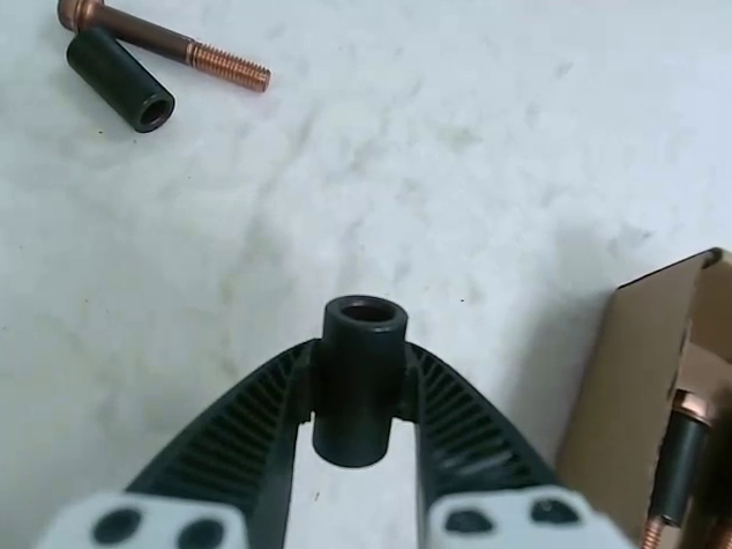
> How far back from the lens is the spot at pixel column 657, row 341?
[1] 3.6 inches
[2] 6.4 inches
[2] 6.4 inches
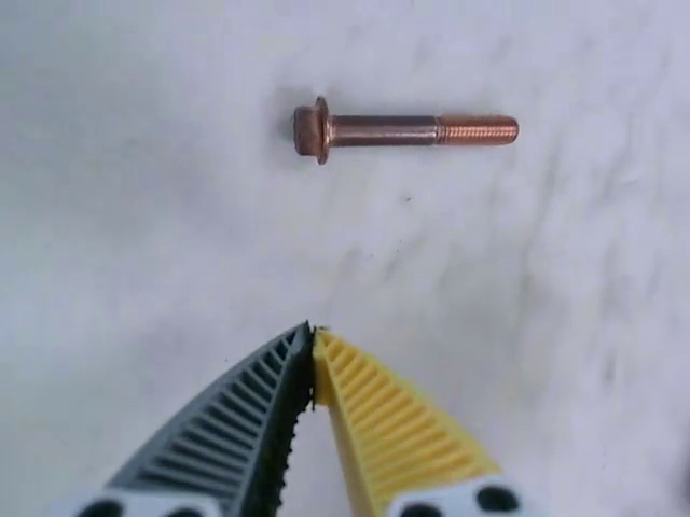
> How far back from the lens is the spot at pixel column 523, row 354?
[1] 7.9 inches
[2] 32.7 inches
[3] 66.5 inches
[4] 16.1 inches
[1] 7.9 inches
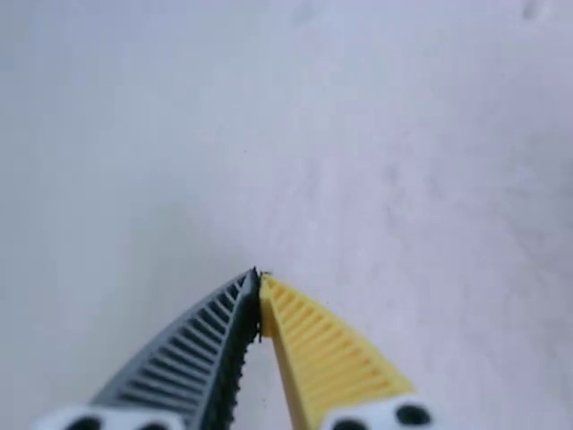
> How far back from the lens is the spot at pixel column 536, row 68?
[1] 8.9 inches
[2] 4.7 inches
[1] 8.9 inches
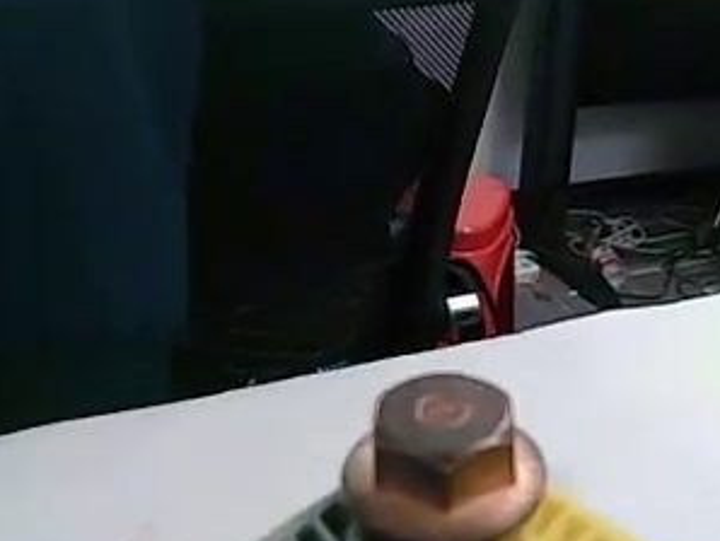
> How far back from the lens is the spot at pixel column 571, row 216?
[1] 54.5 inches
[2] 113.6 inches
[2] 113.6 inches
